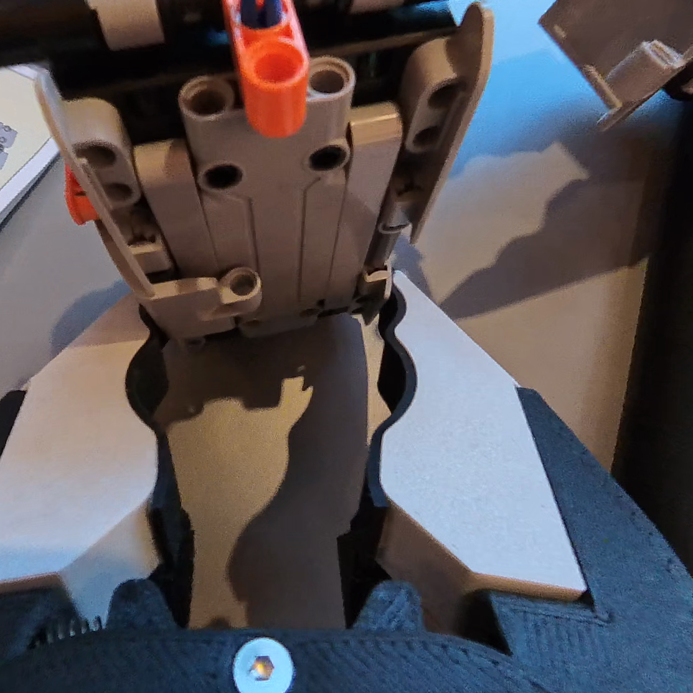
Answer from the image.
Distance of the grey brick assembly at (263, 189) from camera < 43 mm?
No

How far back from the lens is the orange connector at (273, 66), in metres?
0.057 m

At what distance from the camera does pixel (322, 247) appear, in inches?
3.9 in

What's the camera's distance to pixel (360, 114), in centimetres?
7.5 cm

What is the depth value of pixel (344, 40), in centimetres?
6.7 cm

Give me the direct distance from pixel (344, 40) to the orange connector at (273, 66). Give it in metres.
0.016 m

